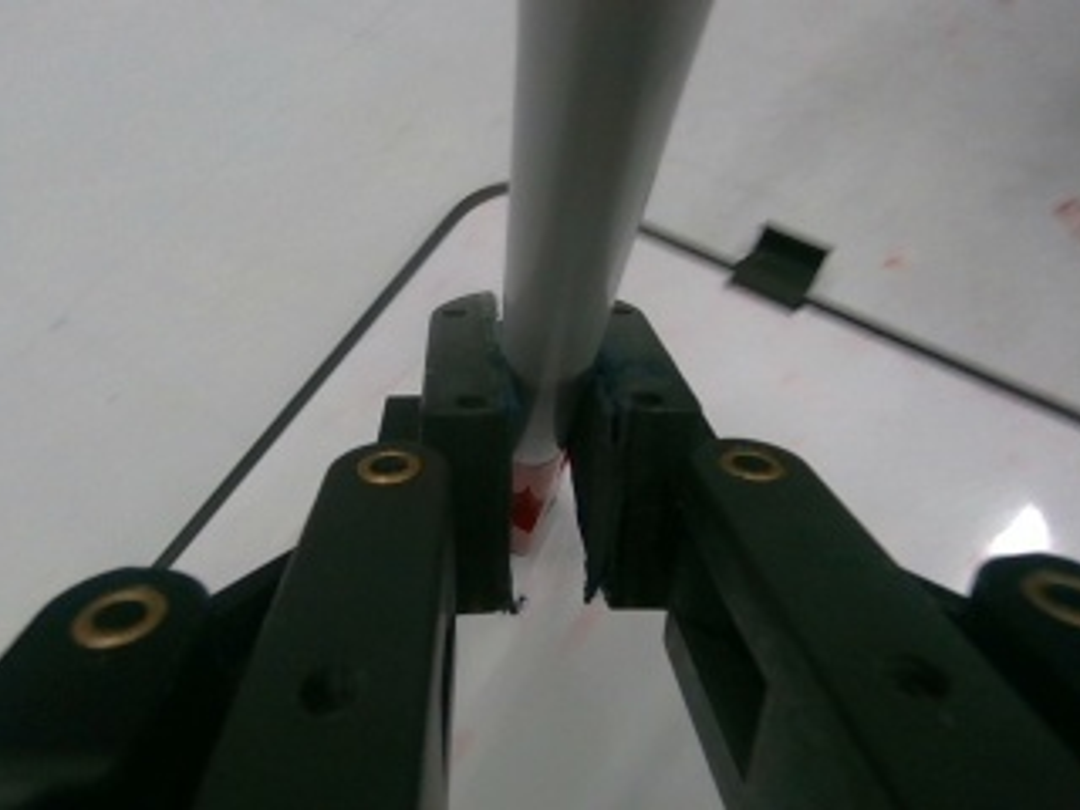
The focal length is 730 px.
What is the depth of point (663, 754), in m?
0.12
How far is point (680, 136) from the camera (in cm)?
18.9
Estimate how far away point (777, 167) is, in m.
0.18
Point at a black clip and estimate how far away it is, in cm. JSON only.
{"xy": [781, 264], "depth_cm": 16.4}
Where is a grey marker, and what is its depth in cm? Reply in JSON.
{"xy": [595, 187], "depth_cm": 6.5}
